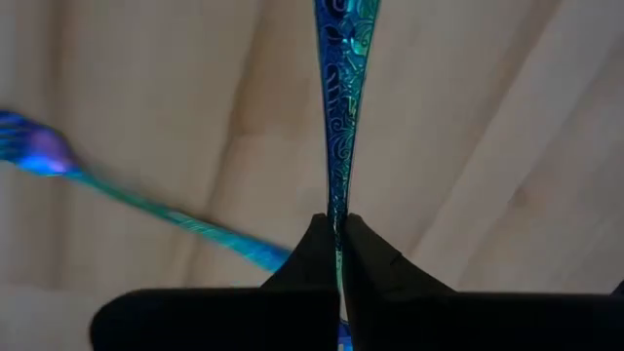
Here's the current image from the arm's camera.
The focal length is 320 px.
Input: Estimate the camera's range to the iridescent blue-teal utensil at x=340, y=107. Report lengths in centimeters. No need to be exact. Tell me briefly.
Output: The iridescent blue-teal utensil at x=340, y=107 lies at roughly 9 cm from the camera.
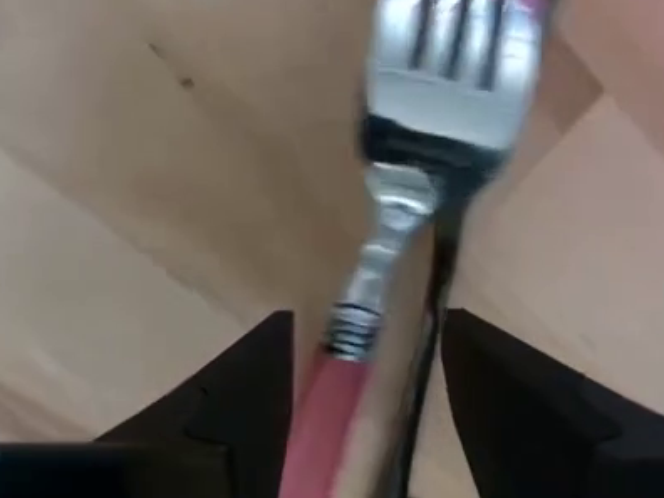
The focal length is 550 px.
Input: Estimate the camera's range to the surface at x=426, y=415. Report lengths in centimeters. No need to be exact. Tell me briefly.
Output: The surface at x=426, y=415 lies at roughly 13 cm from the camera.
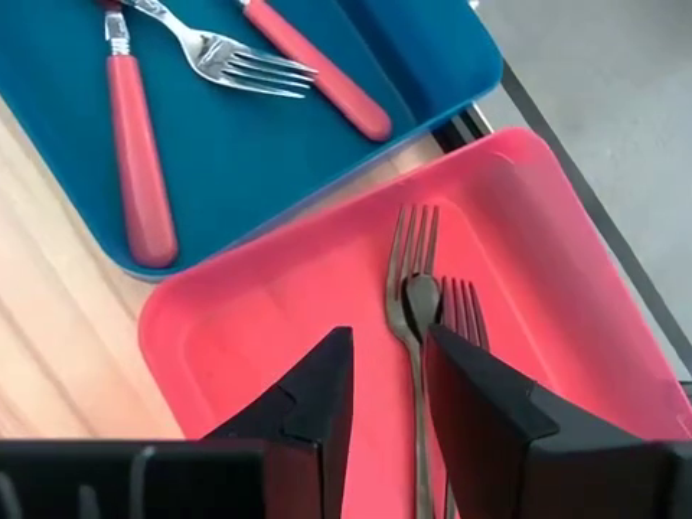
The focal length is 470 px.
Input: Estimate the camera's range to the red tray at x=253, y=332. Report lengths in centimeters. No need to be exact. Tell me briefly.
Output: The red tray at x=253, y=332 lies at roughly 22 cm from the camera.
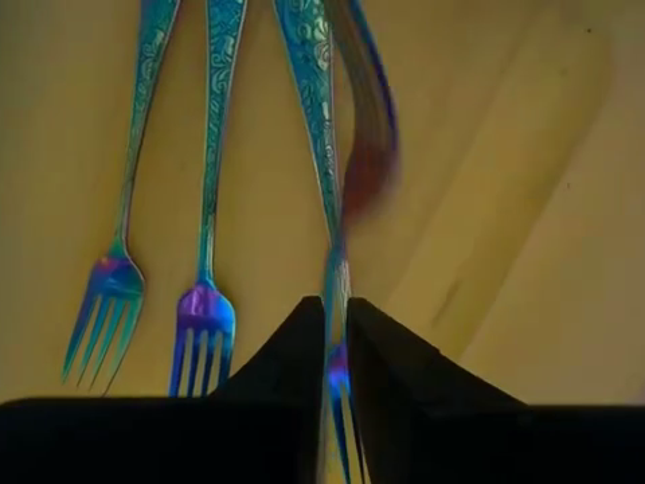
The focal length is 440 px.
Input: Estimate the camera's range to the surface at x=10, y=85. Report lengths in centimeters. No need to be exact. Tell me briefly.
Output: The surface at x=10, y=85 lies at roughly 15 cm from the camera.
